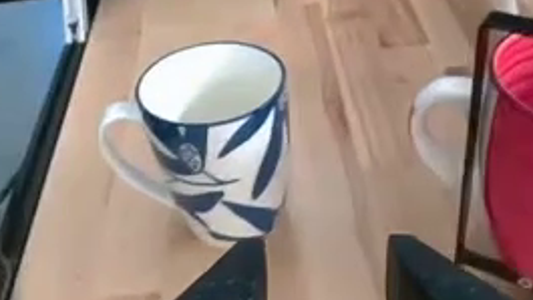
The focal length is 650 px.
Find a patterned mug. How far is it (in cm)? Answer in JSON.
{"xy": [222, 152], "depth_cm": 34.5}
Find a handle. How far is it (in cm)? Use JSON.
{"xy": [123, 111], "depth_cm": 36.2}
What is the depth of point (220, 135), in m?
0.338
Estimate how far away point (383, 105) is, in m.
0.509
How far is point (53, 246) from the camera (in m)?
0.425
